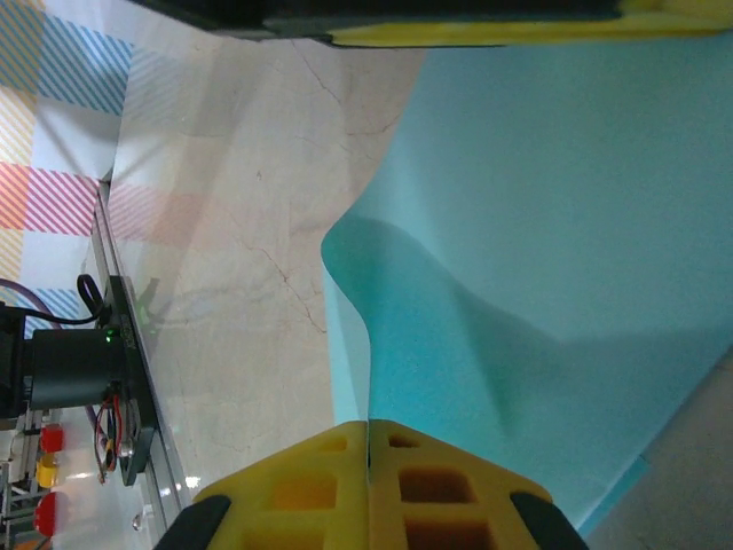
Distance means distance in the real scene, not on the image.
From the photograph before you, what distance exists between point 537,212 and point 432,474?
5.5 cm

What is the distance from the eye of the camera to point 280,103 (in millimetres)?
188

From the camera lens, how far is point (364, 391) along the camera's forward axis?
5.25 inches

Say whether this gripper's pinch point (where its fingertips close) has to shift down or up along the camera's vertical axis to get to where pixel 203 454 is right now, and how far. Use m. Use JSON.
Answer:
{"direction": "down", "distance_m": 0.057}

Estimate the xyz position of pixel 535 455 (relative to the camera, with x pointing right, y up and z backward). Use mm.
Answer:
(35, -36, -90)

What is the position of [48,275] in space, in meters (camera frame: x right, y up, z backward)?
(-0.432, 0.002, -0.616)

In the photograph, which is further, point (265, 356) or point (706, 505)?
point (265, 356)

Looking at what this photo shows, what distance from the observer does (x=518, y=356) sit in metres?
0.094

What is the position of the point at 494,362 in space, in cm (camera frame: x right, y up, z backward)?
(2.9, -1.9, -9.9)

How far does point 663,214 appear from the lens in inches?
2.93

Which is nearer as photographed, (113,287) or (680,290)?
(680,290)

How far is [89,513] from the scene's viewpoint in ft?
1.550

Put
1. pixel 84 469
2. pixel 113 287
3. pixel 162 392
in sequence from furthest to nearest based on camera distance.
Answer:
pixel 84 469
pixel 113 287
pixel 162 392

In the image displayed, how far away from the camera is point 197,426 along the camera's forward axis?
0.240 meters

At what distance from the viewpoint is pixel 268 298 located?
0.185m

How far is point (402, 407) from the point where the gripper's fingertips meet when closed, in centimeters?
3.0

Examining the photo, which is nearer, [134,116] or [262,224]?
[262,224]

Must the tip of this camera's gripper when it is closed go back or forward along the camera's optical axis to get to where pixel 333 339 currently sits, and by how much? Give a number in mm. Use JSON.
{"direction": "forward", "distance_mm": 54}

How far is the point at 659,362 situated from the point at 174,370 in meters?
0.266

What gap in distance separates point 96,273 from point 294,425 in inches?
19.15

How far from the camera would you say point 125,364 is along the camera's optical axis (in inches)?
13.73

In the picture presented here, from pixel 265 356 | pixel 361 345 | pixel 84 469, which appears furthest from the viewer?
pixel 84 469

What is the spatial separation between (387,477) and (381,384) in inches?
2.36

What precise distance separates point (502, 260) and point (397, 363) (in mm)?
43

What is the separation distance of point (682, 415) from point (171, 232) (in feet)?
0.982

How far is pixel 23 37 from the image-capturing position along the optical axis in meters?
0.474

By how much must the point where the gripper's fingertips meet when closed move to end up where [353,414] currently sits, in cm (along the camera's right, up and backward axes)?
(-0.4, -0.7, -4.4)
